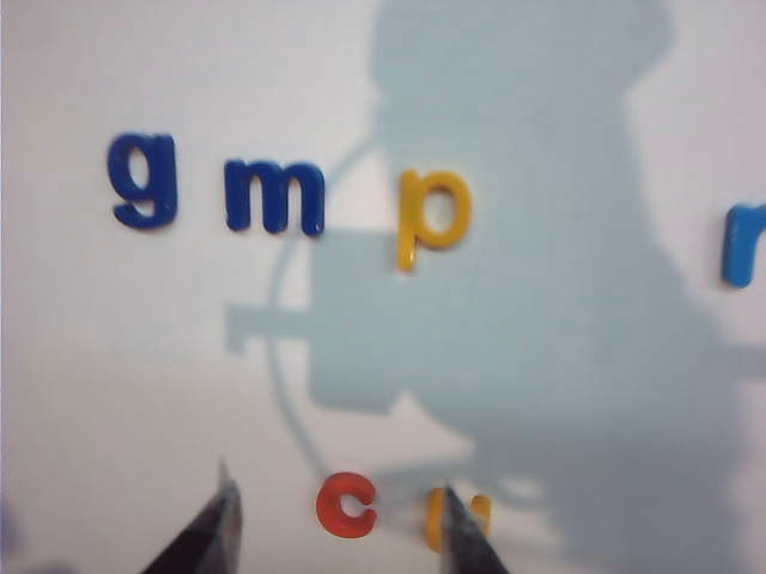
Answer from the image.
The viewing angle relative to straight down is 17 deg.
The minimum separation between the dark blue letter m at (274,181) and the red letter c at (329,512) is 9 cm.
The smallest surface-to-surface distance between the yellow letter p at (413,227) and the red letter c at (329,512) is 8 cm.
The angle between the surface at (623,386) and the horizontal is 0 deg.
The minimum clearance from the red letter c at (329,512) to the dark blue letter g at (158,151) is 11 cm.
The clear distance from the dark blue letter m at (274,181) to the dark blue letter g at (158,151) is 2 cm.
